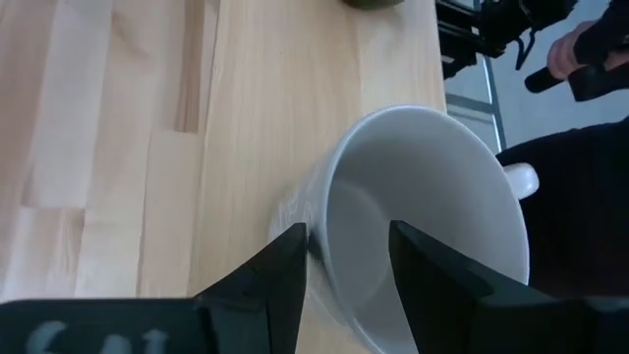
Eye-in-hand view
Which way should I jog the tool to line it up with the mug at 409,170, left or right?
The mug at 409,170 is positioned to the gripper's right.
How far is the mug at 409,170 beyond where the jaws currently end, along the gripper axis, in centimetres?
The approach-axis offset between the TCP and the mug at 409,170 is 5.8 cm.
